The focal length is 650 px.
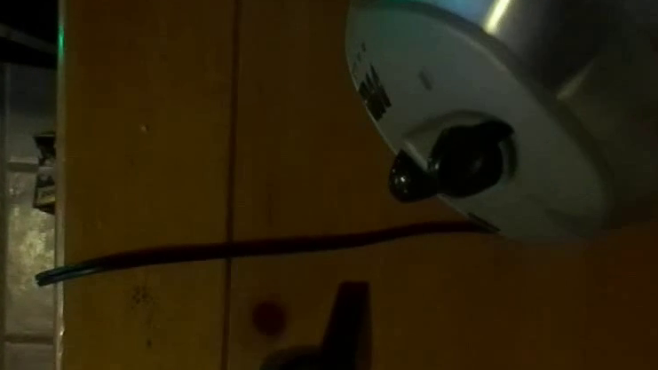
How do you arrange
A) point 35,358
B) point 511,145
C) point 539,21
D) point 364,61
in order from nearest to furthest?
1. point 539,21
2. point 511,145
3. point 364,61
4. point 35,358

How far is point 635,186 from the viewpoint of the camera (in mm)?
175

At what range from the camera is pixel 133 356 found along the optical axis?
344mm

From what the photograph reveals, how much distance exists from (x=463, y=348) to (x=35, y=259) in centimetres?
104.2

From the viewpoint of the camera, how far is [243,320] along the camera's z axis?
340 millimetres

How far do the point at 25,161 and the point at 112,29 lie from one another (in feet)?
3.100

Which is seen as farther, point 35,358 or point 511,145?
point 35,358

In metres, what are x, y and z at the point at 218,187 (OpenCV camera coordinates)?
(-0.054, 0.002, 0.338)

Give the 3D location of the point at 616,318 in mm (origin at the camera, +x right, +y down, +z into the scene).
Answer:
(154, 71, 329)

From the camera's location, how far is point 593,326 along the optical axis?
33.0 cm

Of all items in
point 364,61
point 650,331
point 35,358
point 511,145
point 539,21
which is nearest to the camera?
point 539,21

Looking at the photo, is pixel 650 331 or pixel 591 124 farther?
pixel 650 331

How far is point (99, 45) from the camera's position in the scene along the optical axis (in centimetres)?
33.8

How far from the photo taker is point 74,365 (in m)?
0.346

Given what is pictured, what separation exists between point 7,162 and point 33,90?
131mm

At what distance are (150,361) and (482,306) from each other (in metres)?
0.172

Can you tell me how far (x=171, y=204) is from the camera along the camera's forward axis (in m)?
0.339

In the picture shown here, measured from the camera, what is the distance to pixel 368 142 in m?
0.333

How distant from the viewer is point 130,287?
34.3 cm

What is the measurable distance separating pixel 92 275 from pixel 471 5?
0.823 feet

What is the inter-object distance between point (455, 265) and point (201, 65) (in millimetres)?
162

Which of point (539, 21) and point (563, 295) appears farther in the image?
point (563, 295)

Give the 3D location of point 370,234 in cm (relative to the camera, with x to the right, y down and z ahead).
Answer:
(2.2, 2.6, 33.5)
